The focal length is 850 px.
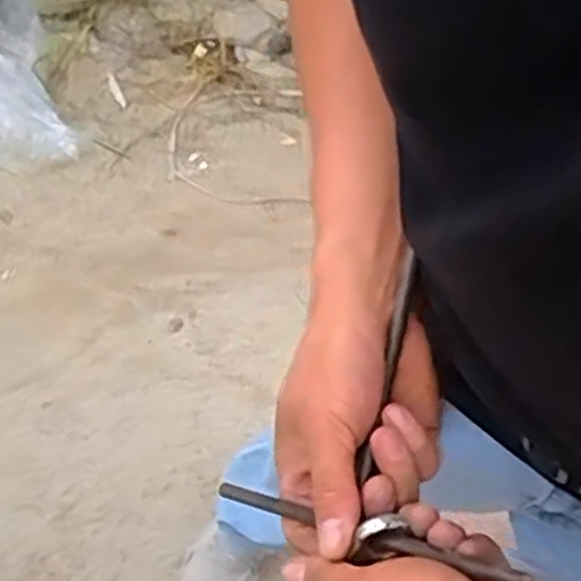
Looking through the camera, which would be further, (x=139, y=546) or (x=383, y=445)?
(x=139, y=546)

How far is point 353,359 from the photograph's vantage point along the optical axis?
0.410 m

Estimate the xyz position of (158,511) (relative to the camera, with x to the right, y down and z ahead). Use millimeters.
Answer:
(-202, 339, 1287)

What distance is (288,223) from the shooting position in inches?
58.59

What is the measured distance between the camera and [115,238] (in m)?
1.505

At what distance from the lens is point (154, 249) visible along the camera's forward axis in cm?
149.9

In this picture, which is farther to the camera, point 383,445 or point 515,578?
point 383,445

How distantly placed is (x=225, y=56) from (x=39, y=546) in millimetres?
954

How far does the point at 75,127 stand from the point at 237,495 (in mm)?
1260

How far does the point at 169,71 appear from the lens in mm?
1645

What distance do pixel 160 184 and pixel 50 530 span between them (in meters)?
0.627

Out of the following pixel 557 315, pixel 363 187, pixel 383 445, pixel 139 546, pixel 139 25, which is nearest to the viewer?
pixel 557 315

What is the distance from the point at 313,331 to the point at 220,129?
1220 millimetres

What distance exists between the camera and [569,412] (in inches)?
13.96

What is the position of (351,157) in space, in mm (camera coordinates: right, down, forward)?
(32, -68, 449)

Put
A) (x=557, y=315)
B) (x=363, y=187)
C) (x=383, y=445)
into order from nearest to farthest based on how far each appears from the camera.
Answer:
(x=557, y=315)
(x=383, y=445)
(x=363, y=187)

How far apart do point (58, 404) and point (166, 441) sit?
191mm

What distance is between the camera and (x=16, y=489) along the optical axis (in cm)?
130.6

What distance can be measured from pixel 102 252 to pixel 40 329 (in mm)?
172

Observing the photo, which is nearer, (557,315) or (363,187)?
(557,315)

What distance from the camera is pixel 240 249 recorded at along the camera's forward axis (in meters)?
1.481

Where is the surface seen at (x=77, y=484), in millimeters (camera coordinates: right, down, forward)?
(-330, 303, 1308)

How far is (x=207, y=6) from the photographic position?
1.702 metres
